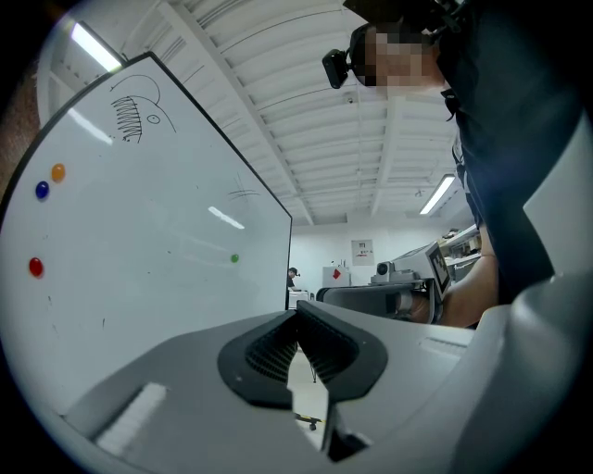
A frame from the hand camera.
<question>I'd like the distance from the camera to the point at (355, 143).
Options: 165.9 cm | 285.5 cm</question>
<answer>165.9 cm</answer>
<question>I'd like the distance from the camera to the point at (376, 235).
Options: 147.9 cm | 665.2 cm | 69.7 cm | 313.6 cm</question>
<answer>313.6 cm</answer>
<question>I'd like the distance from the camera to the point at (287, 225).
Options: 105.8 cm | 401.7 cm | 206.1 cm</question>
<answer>105.8 cm</answer>
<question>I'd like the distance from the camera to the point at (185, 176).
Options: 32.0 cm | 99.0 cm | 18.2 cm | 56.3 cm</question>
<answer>32.0 cm</answer>
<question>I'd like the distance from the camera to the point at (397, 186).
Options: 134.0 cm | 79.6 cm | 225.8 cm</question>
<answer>225.8 cm</answer>
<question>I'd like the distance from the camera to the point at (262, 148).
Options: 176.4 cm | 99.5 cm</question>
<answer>176.4 cm</answer>
